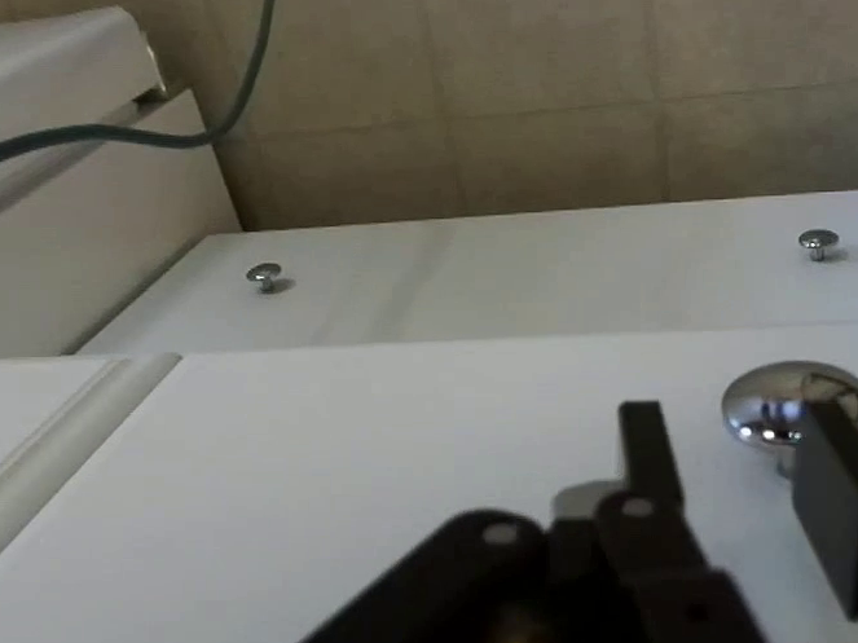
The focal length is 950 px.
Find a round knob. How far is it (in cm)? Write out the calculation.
Location: (768, 395)
Opposite edges: (741, 440), (850, 374)
Size in the image = √((850 − 741)² + (440 − 374)²) = 127 px
True size ≈ 2.8 cm
Distance from the camera = focal length × true size / size in the image = 950 × 2.8 / 127 = 20.9 cm
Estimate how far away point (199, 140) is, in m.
0.921
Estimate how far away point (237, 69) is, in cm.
96.7
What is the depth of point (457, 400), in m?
0.247
